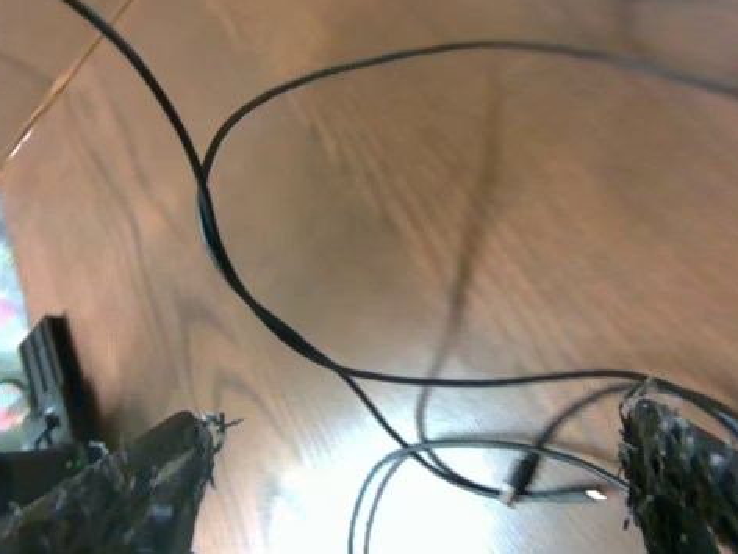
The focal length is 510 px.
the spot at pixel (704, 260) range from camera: 30 centimeters.
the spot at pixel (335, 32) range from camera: 52 centimeters.
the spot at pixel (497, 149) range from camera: 39 centimeters.
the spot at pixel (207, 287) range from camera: 53 centimeters.
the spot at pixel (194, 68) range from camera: 63 centimeters.
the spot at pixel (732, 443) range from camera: 27 centimeters.
